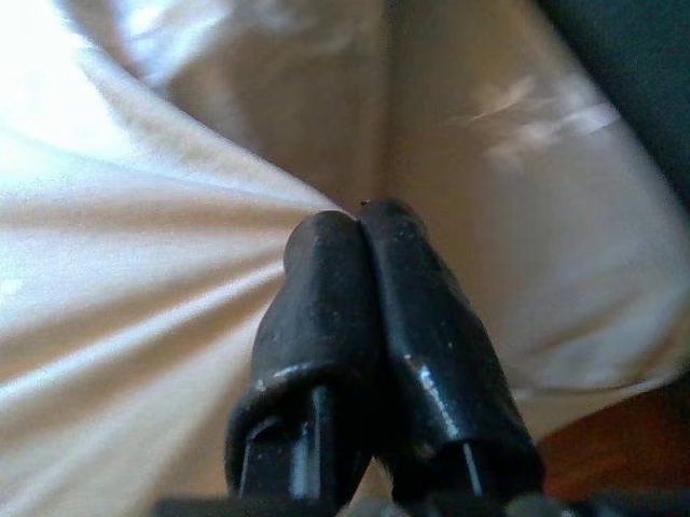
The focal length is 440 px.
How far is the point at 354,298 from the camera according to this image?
0.060m

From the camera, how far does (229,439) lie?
0.065m

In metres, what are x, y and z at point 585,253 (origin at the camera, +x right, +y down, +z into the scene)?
(0.155, -0.001, 0.275)

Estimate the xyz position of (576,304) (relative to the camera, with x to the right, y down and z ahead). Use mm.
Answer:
(147, 31, 271)

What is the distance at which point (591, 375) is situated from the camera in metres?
0.265

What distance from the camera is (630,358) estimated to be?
26.4cm

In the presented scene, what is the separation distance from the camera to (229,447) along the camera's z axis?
6.6cm

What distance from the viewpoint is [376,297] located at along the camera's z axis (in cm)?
6.3

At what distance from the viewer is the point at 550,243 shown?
0.277m

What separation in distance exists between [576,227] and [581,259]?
0.021 metres

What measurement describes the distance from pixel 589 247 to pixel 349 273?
26.3 cm

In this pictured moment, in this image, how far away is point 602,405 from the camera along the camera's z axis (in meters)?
0.266

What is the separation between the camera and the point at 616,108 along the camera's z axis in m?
0.260

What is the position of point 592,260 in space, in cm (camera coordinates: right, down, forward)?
(15.9, 0.3, 27.4)
